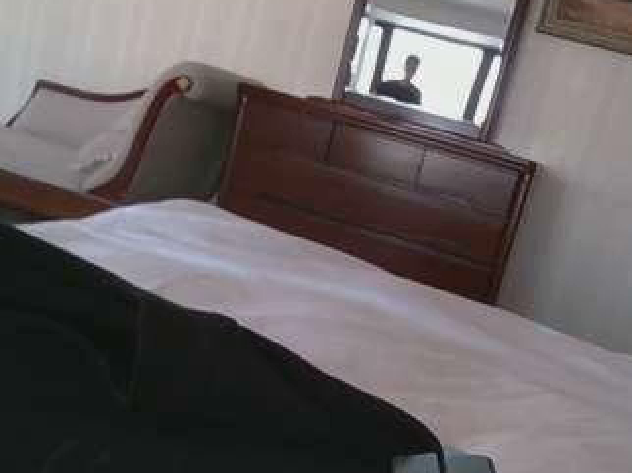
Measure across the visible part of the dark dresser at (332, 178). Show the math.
Actual size ≈ 112.2 cm
Edges: (233, 149), (515, 231)
Size in pixels = √((515 − 233)² + (231 − 149)²) = 294 px
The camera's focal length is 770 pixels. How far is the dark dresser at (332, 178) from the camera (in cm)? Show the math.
Distance from the camera = focal length × actual size ÷ size in pixels = 770 × 112.2 ÷ 294 = 293.9 cm
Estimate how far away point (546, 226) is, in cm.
320.9
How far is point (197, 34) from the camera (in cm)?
341.9
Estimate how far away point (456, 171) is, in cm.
277.9
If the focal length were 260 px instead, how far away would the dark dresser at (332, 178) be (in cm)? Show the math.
Distance from the camera = focal length × actual size ÷ size in pixels = 260 × 112.2 ÷ 294 = 99.2 cm
